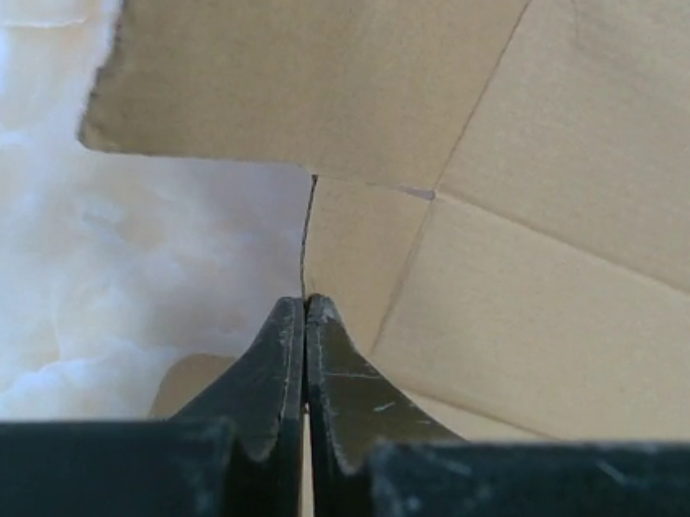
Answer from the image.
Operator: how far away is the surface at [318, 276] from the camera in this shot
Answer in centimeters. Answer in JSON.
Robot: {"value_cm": 20.1}
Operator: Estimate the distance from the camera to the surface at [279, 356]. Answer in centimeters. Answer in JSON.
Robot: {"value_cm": 10.6}
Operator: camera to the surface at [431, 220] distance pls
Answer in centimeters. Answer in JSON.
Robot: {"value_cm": 21.6}
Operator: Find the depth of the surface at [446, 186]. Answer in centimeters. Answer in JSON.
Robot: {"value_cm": 21.7}
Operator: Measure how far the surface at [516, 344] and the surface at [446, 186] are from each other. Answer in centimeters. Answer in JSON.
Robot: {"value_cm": 5.9}
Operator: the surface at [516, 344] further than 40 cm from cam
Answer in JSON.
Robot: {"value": false}
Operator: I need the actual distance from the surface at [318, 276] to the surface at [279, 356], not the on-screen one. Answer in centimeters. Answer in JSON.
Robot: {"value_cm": 9.5}
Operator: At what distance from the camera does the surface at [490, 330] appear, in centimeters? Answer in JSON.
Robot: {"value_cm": 22.1}
